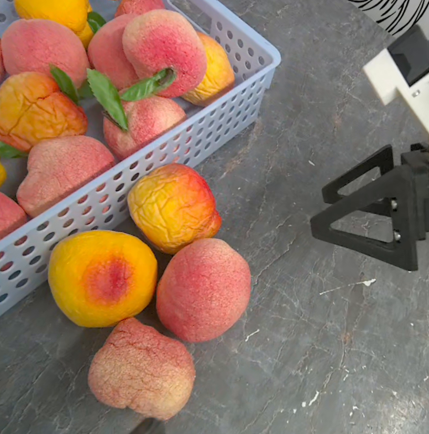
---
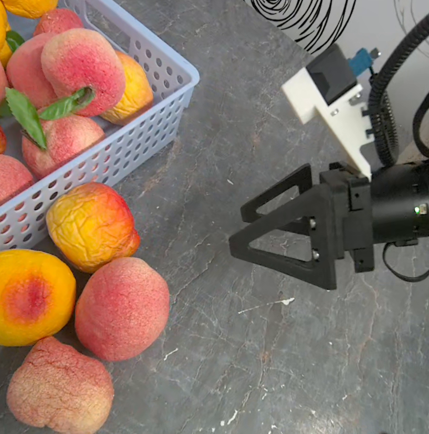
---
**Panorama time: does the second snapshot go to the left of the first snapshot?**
no

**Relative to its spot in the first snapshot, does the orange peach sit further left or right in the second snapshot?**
left

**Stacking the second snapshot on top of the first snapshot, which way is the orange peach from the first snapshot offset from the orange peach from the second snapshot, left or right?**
right

